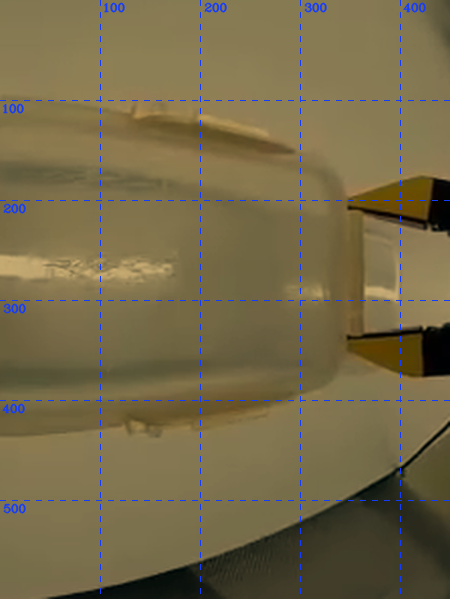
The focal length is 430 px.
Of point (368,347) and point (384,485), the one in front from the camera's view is point (368,347).
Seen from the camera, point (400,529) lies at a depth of 37.6 centimetres.
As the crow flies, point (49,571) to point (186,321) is 17.0 centimetres.
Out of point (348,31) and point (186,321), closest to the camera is point (186,321).
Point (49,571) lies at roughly 19.7 centimetres from the camera.
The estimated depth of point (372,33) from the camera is 39.5 centimetres.
